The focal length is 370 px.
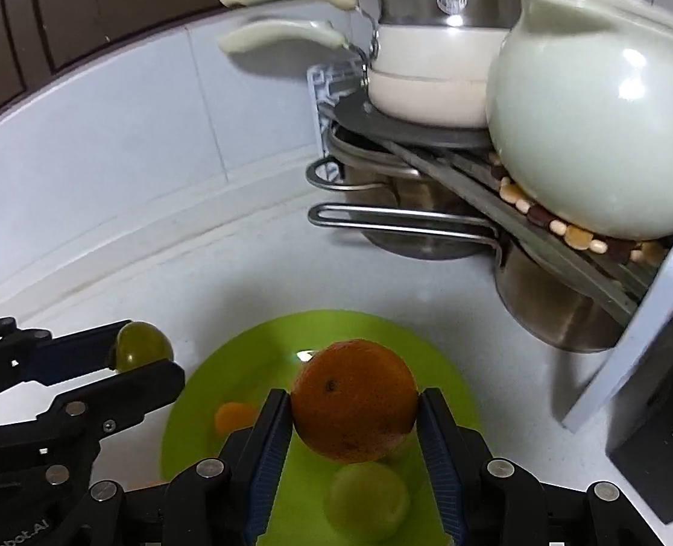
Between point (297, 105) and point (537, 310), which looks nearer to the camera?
point (537, 310)

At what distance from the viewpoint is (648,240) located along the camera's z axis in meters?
0.15

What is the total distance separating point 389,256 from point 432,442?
29.0 centimetres

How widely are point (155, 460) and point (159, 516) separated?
221 millimetres

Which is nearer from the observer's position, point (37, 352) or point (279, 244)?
point (37, 352)

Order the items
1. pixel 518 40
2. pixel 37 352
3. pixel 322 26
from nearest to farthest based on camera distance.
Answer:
1. pixel 37 352
2. pixel 518 40
3. pixel 322 26

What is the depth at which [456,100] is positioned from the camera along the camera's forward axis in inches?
9.89

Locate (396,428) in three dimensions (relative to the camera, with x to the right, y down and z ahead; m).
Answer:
(0.017, 0.046, 0.102)

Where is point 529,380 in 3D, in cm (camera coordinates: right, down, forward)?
(14.7, 8.1, 24.9)

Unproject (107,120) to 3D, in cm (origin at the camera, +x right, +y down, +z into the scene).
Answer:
(-25.2, -17.0, 32.8)

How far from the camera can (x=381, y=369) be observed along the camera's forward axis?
0.11 meters

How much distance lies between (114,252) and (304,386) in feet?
1.33

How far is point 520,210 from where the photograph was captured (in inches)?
7.72

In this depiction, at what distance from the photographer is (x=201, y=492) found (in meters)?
0.07

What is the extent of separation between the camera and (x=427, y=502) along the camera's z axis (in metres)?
0.18

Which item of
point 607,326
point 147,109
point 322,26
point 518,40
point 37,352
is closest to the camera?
point 37,352

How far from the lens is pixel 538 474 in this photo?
194 mm

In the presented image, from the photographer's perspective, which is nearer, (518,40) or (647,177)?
(647,177)

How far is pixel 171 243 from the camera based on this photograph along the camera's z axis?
435 millimetres

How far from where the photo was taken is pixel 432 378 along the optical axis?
0.804 ft

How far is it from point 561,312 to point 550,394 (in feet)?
0.21

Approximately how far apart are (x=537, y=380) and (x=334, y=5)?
1.181ft

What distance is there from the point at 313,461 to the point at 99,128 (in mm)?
393
